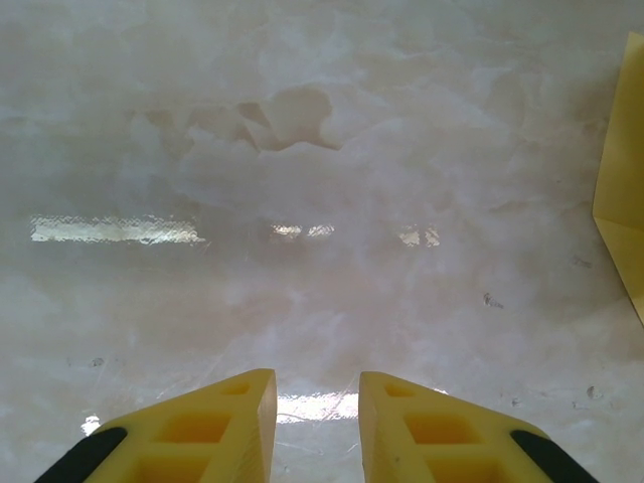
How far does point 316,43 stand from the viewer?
16.8cm

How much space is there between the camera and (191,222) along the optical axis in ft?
0.535

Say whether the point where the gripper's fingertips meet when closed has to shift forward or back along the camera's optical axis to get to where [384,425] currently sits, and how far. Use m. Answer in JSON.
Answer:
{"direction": "back", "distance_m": 0.028}

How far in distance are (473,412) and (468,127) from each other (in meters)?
0.149

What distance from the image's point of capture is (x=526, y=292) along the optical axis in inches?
7.73

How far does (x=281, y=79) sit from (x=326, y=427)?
0.507 feet

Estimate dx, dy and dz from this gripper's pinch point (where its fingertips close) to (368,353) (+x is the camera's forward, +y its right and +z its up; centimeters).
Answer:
(8.8, 2.4, -1.6)

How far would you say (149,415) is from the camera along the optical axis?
0.223ft

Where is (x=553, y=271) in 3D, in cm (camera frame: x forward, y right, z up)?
(19.9, 12.1, -1.3)

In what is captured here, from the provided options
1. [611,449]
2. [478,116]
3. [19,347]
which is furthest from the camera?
[611,449]

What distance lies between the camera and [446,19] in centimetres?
17.9

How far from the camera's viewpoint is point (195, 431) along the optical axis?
0.072 metres

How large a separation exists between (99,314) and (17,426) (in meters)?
0.054

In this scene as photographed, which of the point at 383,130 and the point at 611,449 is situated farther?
the point at 611,449

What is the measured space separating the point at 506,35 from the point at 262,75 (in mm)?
118

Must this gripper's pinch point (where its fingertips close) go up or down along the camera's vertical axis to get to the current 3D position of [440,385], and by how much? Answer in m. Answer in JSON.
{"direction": "down", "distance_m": 0.034}

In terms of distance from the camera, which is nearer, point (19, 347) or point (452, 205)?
point (19, 347)

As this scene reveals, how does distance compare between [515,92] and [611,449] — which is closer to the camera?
[515,92]

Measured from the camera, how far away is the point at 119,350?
161 millimetres

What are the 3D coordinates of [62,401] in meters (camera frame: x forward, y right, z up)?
(0.158, -0.102, -0.063)

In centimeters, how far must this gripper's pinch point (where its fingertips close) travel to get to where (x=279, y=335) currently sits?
8.1

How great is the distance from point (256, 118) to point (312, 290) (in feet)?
0.253

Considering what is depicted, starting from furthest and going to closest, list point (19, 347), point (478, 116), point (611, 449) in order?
point (611, 449) > point (478, 116) > point (19, 347)

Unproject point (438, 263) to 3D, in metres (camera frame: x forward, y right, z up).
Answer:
(0.186, 0.058, -0.009)

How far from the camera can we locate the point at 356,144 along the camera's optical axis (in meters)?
0.174

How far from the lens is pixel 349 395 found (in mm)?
181

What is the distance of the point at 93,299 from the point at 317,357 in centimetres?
9.6
